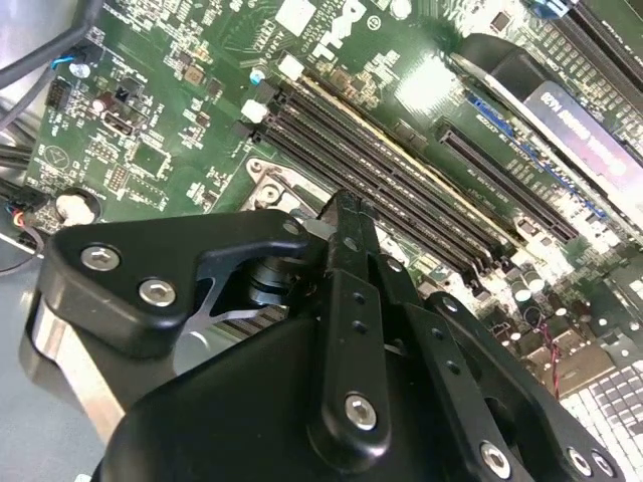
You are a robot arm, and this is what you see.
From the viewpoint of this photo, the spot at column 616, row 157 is 11 centimetres away.
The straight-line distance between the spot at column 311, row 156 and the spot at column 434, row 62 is 7 centimetres.
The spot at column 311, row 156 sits 19 centimetres from the camera.
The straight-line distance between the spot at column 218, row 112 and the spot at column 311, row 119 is 4 centimetres.
